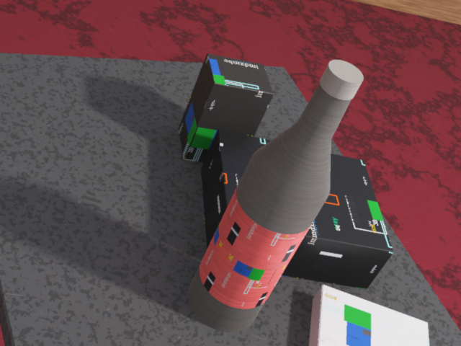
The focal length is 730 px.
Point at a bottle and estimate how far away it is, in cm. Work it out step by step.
Position in the image: (271, 209)
Opposite edges: (242, 176), (317, 213)
Span in the image = √((317 - 242)² + (213 - 176)²) = 84 px
Physical span ≈ 7.4 cm
Depth = focal length × physical span / span in the image = 730 × 7.4 / 84 = 64.3 cm
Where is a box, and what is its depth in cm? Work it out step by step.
Position in the image: (223, 103)
Opposite edges: (189, 99), (258, 125)
Span in the image = √((258 - 189)² + (125 - 99)²) = 74 px
Physical span ≈ 9.3 cm
Depth = focal length × physical span / span in the image = 730 × 9.3 / 74 = 91.7 cm
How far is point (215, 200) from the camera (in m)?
0.810
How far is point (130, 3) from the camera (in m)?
3.011
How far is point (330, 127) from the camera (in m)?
0.591
